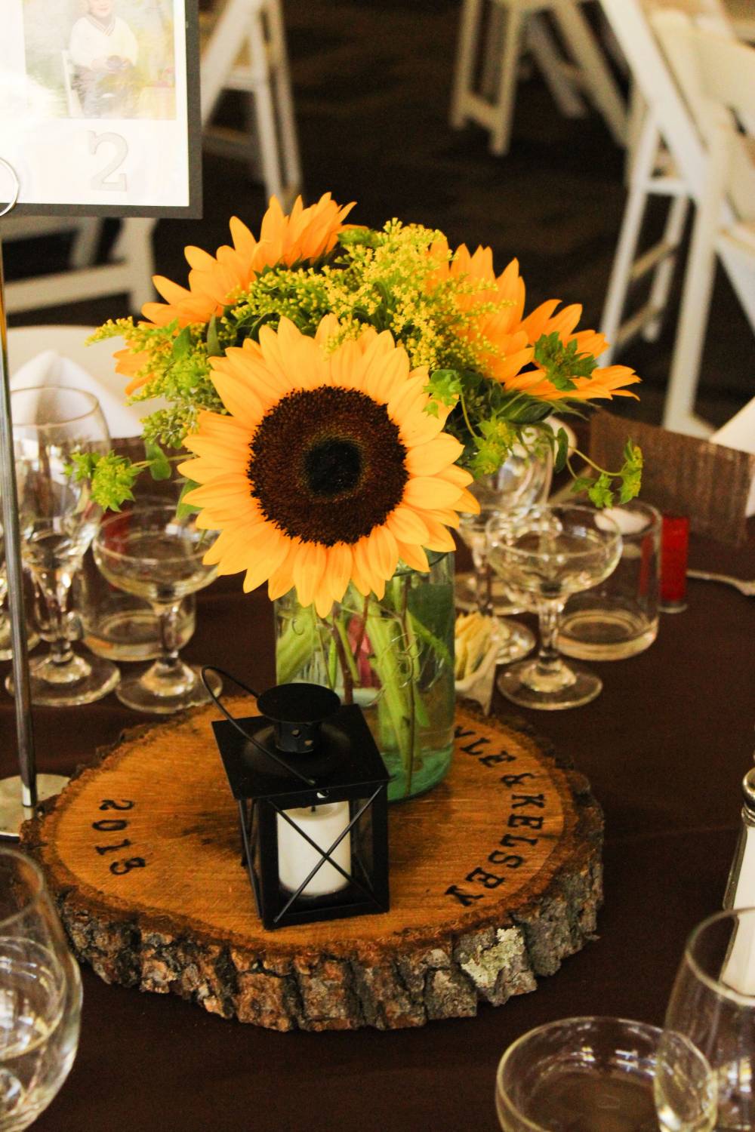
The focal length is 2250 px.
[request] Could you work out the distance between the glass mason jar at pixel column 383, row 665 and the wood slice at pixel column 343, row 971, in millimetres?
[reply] About 174 millimetres
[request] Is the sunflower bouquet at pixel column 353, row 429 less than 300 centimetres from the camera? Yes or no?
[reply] Yes
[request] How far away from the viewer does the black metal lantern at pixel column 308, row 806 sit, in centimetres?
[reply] About 110.6 centimetres
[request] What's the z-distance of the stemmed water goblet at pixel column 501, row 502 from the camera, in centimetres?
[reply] About 149.7 centimetres
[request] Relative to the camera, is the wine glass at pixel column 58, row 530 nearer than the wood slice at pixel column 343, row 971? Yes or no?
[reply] No
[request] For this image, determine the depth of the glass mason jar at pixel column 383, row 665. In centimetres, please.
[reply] About 118.5 centimetres
